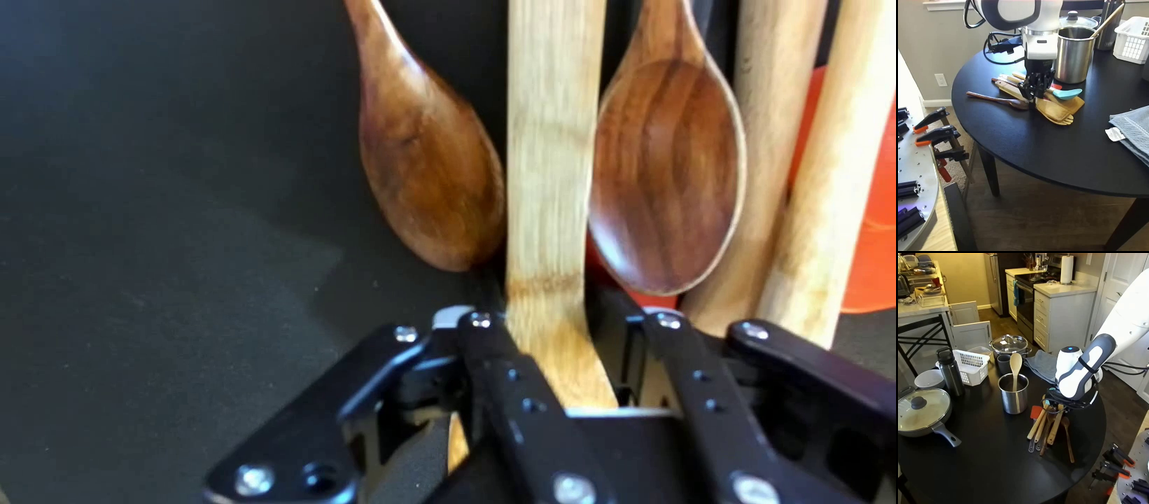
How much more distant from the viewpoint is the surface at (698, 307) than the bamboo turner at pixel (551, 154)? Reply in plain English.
Depth-wise, the surface at (698, 307) exceeds the bamboo turner at pixel (551, 154) by 2.5 centimeters.

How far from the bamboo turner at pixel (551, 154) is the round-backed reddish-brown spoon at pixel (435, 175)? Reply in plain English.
The distance of the round-backed reddish-brown spoon at pixel (435, 175) from the bamboo turner at pixel (551, 154) is about 3.4 centimeters.

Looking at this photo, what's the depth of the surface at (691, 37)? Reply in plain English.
From the viewpoint of this photo, the surface at (691, 37) is 14.2 centimeters away.

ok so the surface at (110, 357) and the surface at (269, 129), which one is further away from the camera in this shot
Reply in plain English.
Between the surface at (269, 129) and the surface at (110, 357), the one that lies farther from the camera is the surface at (110, 357).

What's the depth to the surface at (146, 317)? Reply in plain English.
Judging by eye, the surface at (146, 317) is 18.2 centimeters from the camera.

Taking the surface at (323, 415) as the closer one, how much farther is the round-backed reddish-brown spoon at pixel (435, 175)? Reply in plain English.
Taking the surface at (323, 415) as the reference, the round-backed reddish-brown spoon at pixel (435, 175) is farther away by 5.8 centimeters.

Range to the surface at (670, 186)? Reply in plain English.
Judging by eye, the surface at (670, 186) is 15.5 centimeters from the camera.

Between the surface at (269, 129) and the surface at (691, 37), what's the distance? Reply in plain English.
In the real scene, the surface at (269, 129) and the surface at (691, 37) are separated by 12.7 centimeters, point to point.

